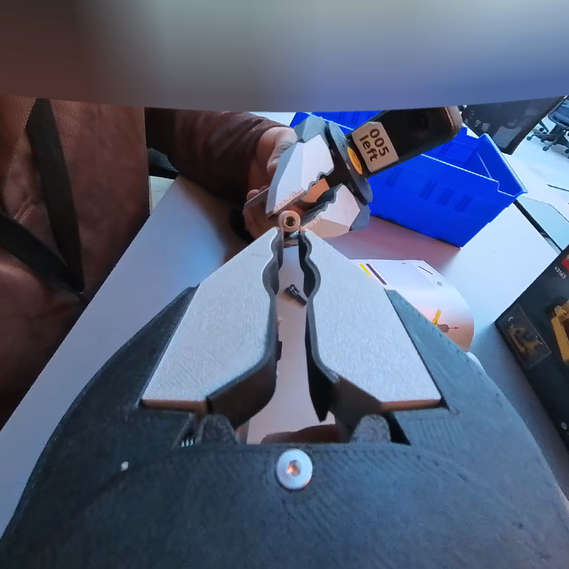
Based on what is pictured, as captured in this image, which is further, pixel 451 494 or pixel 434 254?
pixel 434 254

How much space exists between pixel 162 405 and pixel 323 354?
3.7cm

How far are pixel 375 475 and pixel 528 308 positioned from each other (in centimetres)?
32.0

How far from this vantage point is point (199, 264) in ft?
0.95

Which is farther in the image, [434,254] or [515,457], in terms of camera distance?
[434,254]

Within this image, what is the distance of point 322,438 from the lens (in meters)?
0.21

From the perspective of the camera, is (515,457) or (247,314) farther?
(247,314)

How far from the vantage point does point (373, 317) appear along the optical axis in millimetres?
86

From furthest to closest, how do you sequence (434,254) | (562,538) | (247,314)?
(434,254)
(247,314)
(562,538)

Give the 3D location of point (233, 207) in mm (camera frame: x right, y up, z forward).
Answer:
(-60, 93, 358)

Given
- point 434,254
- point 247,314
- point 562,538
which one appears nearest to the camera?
point 562,538

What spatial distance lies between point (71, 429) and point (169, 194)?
329mm

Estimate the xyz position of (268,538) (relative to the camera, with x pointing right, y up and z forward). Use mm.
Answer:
(-2, -35, 46)

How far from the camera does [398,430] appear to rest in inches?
2.44

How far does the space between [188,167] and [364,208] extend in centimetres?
23.4

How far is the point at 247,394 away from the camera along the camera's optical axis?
2.80 inches

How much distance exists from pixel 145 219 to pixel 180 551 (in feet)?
1.07

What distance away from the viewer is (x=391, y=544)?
4.5 cm

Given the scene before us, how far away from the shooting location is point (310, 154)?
18.6 cm

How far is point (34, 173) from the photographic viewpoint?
186 mm

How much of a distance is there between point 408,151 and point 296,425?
225 millimetres

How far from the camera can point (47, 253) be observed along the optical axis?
0.20 meters

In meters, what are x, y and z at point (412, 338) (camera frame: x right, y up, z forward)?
(0.033, -0.013, 0.080)
